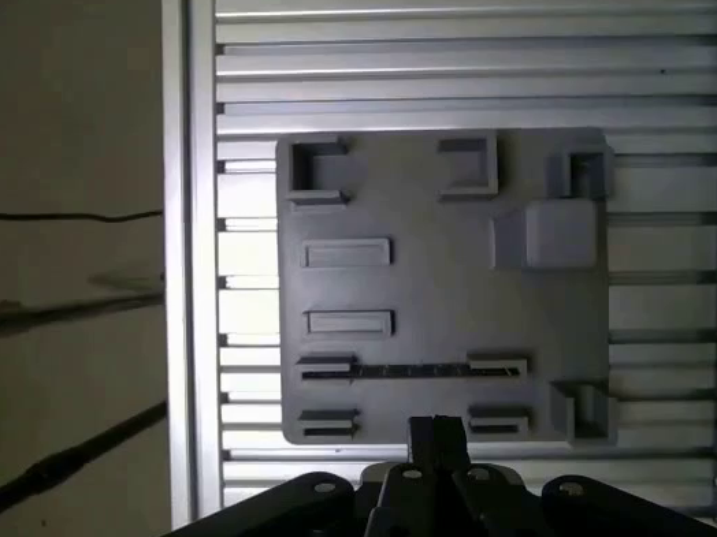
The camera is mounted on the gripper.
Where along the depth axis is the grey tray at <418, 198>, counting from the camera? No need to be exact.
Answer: 35 cm
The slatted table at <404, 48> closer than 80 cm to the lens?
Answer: yes
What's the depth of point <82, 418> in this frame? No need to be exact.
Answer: 122 cm
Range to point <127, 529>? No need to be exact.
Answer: 119 cm
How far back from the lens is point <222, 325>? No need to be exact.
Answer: 38 cm
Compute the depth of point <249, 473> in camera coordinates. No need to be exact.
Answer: 38 cm
